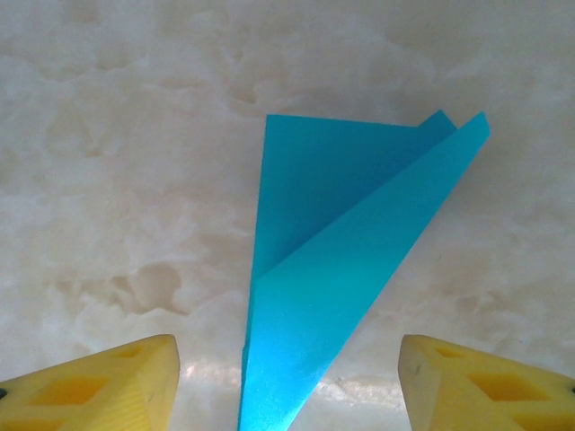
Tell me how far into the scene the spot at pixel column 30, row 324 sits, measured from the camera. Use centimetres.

Its depth is about 20.1 cm.

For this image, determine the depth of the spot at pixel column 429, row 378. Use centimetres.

Roughly 7.6 cm.

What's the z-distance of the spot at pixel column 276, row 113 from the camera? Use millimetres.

163 mm or so.

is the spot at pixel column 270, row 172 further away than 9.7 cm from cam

yes

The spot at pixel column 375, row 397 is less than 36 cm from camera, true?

yes

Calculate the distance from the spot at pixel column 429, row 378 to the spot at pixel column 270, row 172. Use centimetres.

Just about 9.5 cm.

